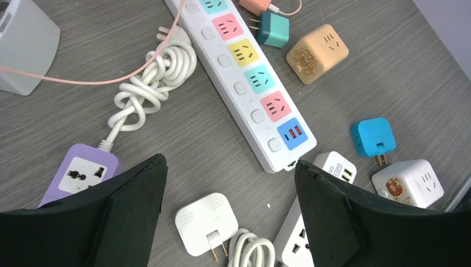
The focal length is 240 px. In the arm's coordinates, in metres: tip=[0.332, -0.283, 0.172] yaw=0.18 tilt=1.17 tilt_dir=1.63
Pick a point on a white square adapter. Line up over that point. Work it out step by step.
White square adapter: at (206, 223)
Where the gripper would land: (198, 183)
Gap right in the image ≈ 0.010 m
Gap up in the image ≈ -0.047 m
Image right, in the arm's axes = (cos(yaw), sin(yaw)) = (cos(0.18), sin(0.18)) = (0.984, 0.179)
Image up, in the arm's axes = (-sin(yaw), cos(yaw)) = (-0.179, 0.984)
Move = gap right × image right + gap up × image up = 0.010 × (0.984, 0.179) + (-0.047) × (-0.179, 0.984) = (0.018, -0.044) m
New position = tip + move = (0.332, -0.283) + (0.018, -0.044) = (0.350, -0.327) m
Distance to move = √(0.018² + (-0.044)²) = 0.048 m
Lined up already (within 0.02 m)? 0.048 ≥ 0.02, so no
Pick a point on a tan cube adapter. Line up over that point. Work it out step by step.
Tan cube adapter: at (319, 50)
Where the gripper would land: (198, 183)
Gap right in the image ≈ 0.148 m
Gap up in the image ≈ 0.172 m
Image right, in the arm's axes = (cos(yaw), sin(yaw)) = (cos(0.18), sin(0.18)) = (0.984, 0.179)
Image up, in the arm's axes = (-sin(yaw), cos(yaw)) = (-0.179, 0.984)
Move = gap right × image right + gap up × image up = 0.148 × (0.984, 0.179) + 0.172 × (-0.179, 0.984) = (0.115, 0.196) m
New position = tip + move = (0.332, -0.283) + (0.115, 0.196) = (0.447, -0.087) m
Distance to move = √(0.115² + 0.196²) = 0.227 m
Lined up already (within 0.02 m)? 0.227 ≥ 0.02, so no
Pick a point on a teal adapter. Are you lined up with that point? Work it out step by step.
Teal adapter: at (272, 35)
Where the gripper would land: (198, 183)
Gap right in the image ≈ 0.095 m
Gap up in the image ≈ 0.208 m
Image right, in the arm's axes = (cos(yaw), sin(yaw)) = (cos(0.18), sin(0.18)) = (0.984, 0.179)
Image up, in the arm's axes = (-sin(yaw), cos(yaw)) = (-0.179, 0.984)
Move = gap right × image right + gap up × image up = 0.095 × (0.984, 0.179) + 0.208 × (-0.179, 0.984) = (0.056, 0.222) m
New position = tip + move = (0.332, -0.283) + (0.056, 0.222) = (0.388, -0.061) m
Distance to move = √(0.056² + 0.222²) = 0.229 m
Lined up (within 0.02 m)? 0.229 ≥ 0.02, so no
